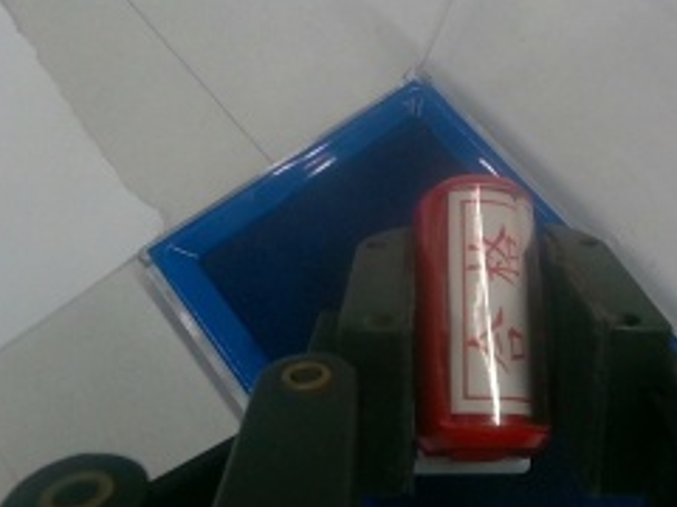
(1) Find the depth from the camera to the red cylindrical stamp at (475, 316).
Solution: Roughly 86 millimetres.
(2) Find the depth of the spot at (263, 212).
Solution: Roughly 150 millimetres.
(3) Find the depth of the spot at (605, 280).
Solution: Roughly 79 millimetres.
